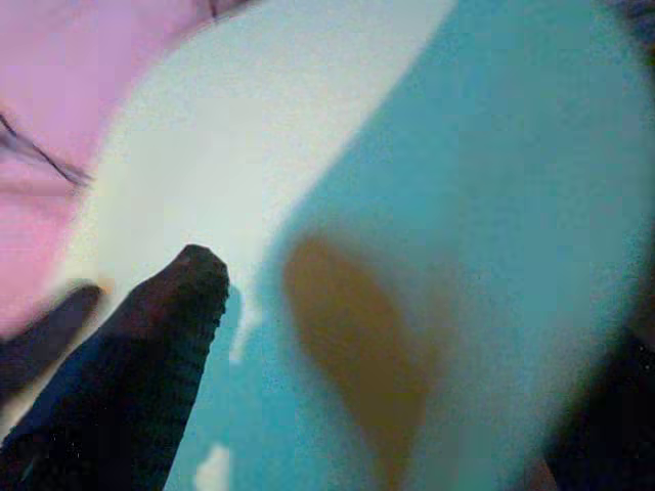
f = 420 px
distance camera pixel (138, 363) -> 6.2 cm
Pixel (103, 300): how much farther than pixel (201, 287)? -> 10.3 cm
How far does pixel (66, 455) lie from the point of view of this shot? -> 5.3 cm
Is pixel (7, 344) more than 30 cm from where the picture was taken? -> no
